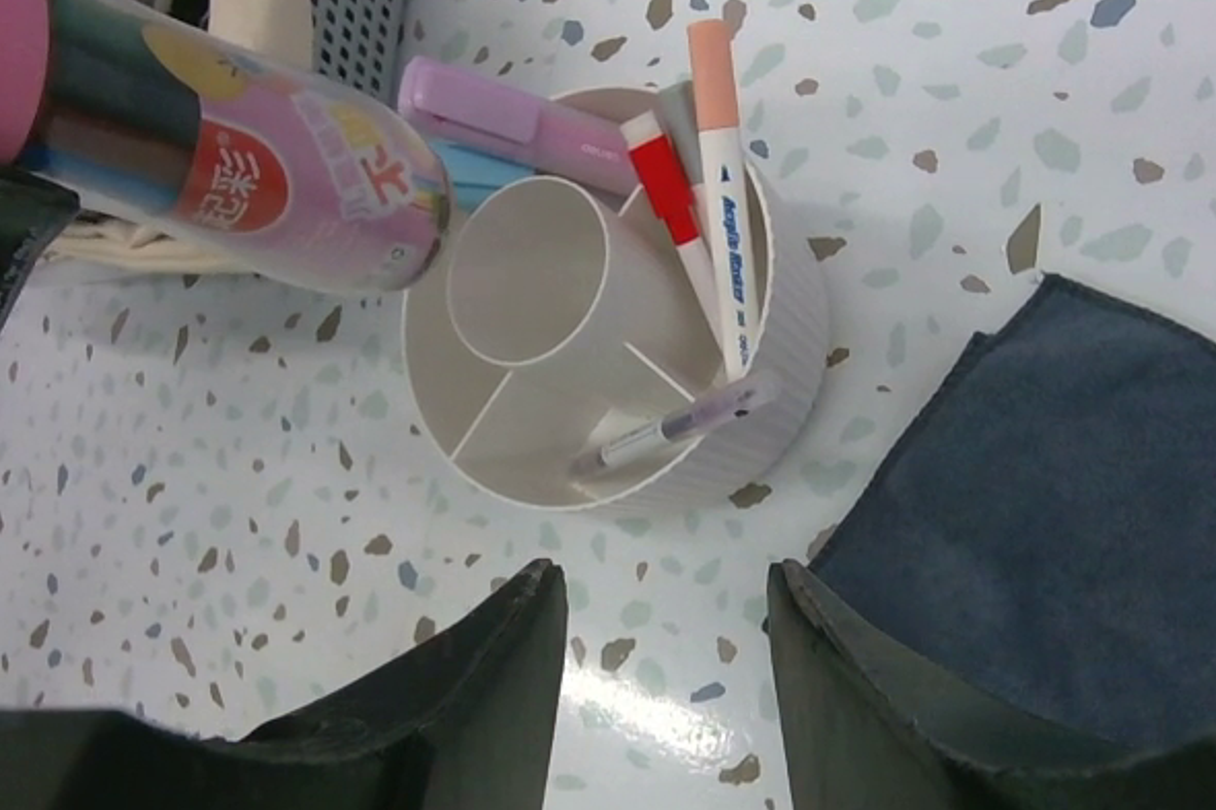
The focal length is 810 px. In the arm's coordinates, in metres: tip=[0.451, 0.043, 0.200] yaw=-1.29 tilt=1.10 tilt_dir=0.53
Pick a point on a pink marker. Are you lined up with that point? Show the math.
Pink marker: pixel (456, 104)
Going straight down, the gripper lands at: (870, 593)
Offset right in the image: about -0.103 m
Offset up in the image: about 0.159 m
Image right, in the arm's axes = (cos(yaw), sin(yaw)) = (cos(-1.29), sin(-1.29)) = (0.277, -0.961)
Image up, in the arm's axes = (-sin(yaw), cos(yaw)) = (0.961, 0.277)
Move = offset right * image right + offset up * image up = -0.103 * (0.277, -0.961) + 0.159 * (0.961, 0.277) = (0.124, 0.143) m
New position = tip + move = (0.451, 0.043) + (0.124, 0.143) = (0.575, 0.186) m
Length of the move = sqrt(0.124^2 + 0.143^2) = 0.189 m
Lined up (within 0.02 m)? 0.189 >= 0.02, so no
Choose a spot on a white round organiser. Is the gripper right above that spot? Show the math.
White round organiser: pixel (512, 433)
Going straight down, the gripper lands at: (870, 593)
Offset right in the image: about -0.116 m
Offset up in the image: about 0.059 m
Image right, in the arm's axes = (cos(yaw), sin(yaw)) = (cos(-1.29), sin(-1.29)) = (0.277, -0.961)
Image up, in the arm's axes = (-sin(yaw), cos(yaw)) = (0.961, 0.277)
Move = offset right * image right + offset up * image up = -0.116 * (0.277, -0.961) + 0.059 * (0.961, 0.277) = (0.025, 0.128) m
New position = tip + move = (0.451, 0.043) + (0.025, 0.128) = (0.476, 0.171) m
Length of the move = sqrt(0.025^2 + 0.128^2) = 0.130 m
Lined up (within 0.02 m)? 0.130 >= 0.02, so no
